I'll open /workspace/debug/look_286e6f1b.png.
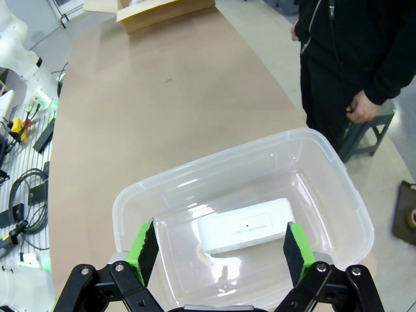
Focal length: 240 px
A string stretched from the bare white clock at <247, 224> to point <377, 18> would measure 53.9 centimeters.
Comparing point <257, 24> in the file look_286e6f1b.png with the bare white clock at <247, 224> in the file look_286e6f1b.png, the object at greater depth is point <257, 24> in the file look_286e6f1b.png.
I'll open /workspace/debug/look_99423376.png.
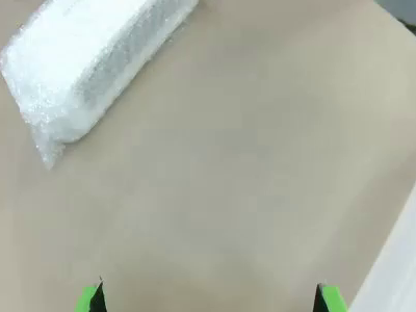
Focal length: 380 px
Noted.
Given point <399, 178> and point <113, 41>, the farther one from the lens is point <399, 178>.
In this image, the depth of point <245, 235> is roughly 25.5 centimeters.
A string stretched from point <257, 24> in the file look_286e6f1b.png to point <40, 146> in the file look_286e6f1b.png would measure 227.6 centimeters.
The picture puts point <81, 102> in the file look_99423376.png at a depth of 20.8 centimeters.
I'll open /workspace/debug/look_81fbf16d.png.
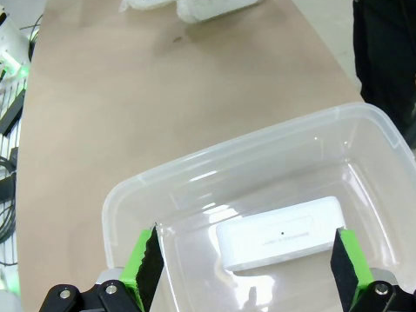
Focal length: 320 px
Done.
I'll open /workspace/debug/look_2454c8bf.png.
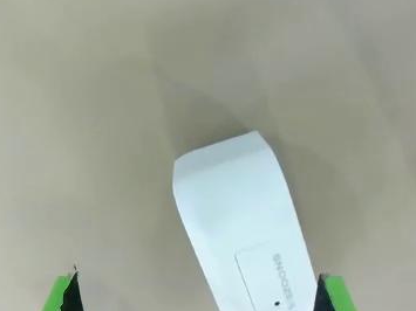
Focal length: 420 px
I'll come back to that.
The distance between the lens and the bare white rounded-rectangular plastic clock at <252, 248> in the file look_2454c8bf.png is 17.9 centimeters.
